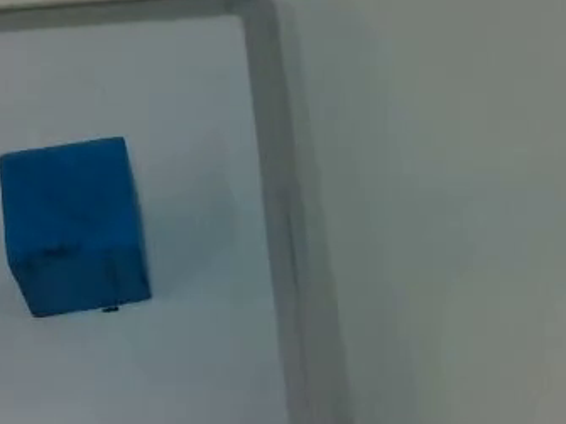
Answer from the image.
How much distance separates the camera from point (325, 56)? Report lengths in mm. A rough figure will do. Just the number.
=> 505
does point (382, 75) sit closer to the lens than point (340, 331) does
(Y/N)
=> N
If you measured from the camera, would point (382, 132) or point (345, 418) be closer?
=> point (345, 418)
